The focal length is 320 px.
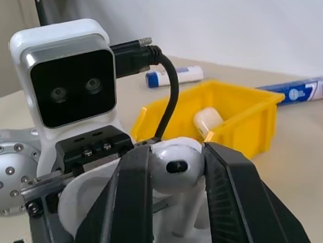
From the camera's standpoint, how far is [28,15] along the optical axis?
1274 millimetres

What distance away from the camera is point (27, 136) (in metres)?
0.248

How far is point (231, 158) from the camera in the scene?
0.082 m

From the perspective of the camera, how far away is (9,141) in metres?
0.239

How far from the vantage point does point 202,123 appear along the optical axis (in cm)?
49.2

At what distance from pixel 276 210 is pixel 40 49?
0.439ft

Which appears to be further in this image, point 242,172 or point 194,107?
point 194,107

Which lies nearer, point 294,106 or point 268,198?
point 268,198

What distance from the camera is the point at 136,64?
0.646 feet

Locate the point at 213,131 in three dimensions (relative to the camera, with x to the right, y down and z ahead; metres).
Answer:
(0.060, 0.012, 0.363)

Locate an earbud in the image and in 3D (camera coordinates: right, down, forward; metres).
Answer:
[176, 167], at (0.005, 0.014, 0.095)

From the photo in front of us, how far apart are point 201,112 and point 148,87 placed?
0.292 meters

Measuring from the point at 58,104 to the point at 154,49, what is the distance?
70 millimetres

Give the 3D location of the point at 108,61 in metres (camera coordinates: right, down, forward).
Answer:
(-0.027, -0.031, 0.167)

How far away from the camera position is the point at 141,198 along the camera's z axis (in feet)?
0.219

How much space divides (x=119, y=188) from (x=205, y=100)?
0.458 m

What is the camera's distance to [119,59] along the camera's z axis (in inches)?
7.43

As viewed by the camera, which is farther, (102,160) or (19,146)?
(19,146)
